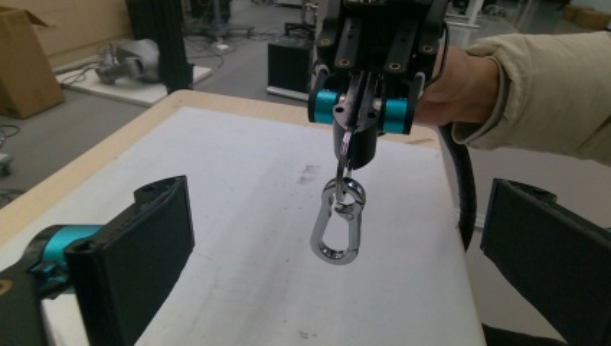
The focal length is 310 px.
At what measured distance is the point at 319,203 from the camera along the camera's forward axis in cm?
42.6

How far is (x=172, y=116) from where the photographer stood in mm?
595

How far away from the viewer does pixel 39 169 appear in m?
1.445

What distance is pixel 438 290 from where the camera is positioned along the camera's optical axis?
330 mm

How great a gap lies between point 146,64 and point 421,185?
213.0 cm

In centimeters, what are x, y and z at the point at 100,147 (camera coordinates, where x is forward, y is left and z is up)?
(52.8, 34.9, 4.3)

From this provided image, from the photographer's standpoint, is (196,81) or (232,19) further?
(232,19)

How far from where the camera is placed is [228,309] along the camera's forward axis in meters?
0.299

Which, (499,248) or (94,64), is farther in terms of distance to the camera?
(94,64)

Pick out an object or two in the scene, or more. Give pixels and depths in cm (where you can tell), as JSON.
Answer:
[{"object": "silver carabiner", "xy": [335, 229], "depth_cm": 39.0}, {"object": "metal key ring", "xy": [346, 144]}]

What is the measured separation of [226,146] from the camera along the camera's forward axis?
1.721 feet

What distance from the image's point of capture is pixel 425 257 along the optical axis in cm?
36.4

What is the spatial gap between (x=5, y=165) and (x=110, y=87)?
0.887m

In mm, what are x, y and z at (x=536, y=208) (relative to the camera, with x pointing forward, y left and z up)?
(75, -56, -9)

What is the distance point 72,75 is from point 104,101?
0.507m

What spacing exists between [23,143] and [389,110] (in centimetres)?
208.7

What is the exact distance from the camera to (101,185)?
0.425 meters

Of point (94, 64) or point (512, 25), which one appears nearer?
point (94, 64)
